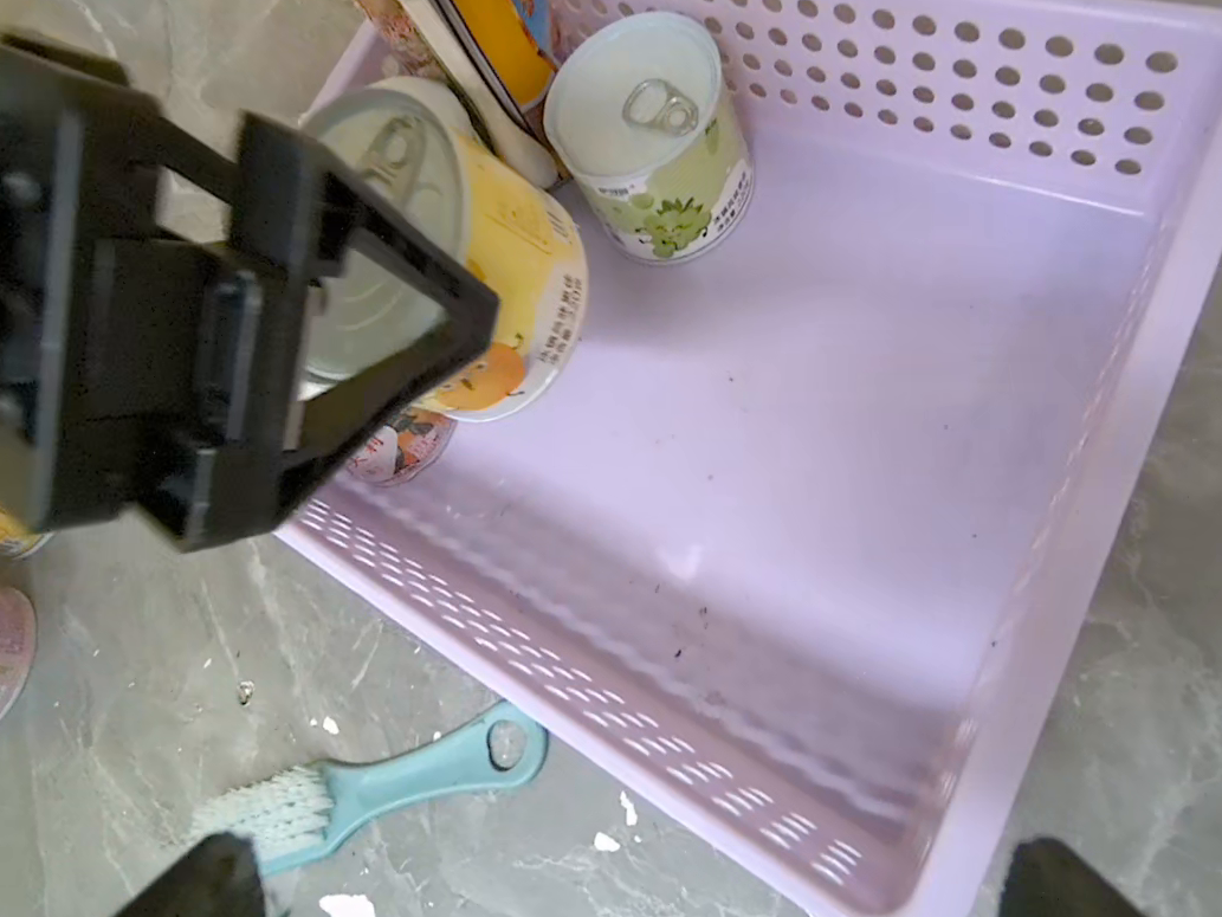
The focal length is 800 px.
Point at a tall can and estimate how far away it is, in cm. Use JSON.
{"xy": [650, 146], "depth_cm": 31.1}
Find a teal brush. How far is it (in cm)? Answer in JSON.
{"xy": [319, 801], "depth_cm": 32.5}
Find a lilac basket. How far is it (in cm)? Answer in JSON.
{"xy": [769, 550], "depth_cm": 30.4}
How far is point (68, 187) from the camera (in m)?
0.11
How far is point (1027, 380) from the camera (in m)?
0.29
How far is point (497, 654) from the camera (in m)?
0.25
